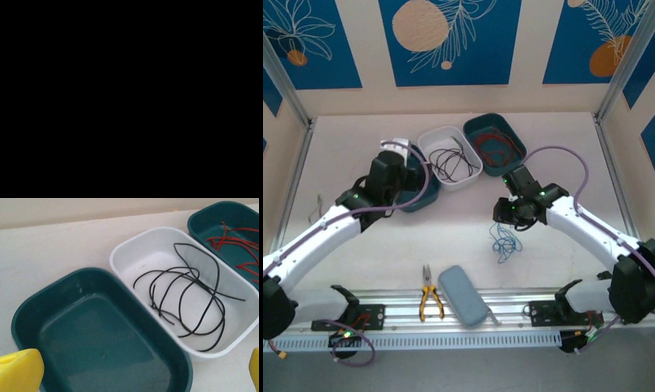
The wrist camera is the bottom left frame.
Prompt: After going 400 millimetres forward, am I still short of the empty teal bin seen at x=37, y=309?
Response: No.

Prompt: if the hand moves 99 millimetres straight ahead, does it still fall short of the white bin seen at x=247, y=325
Response: Yes.

Prompt: gripper to the empty teal bin seen at x=37, y=309: go left or go right?
Response: Left, judging by the image.

Prompt: Identify whether the white bin seen at x=247, y=325 is left or right of the gripper in the image.
Response: Confirmed: right.

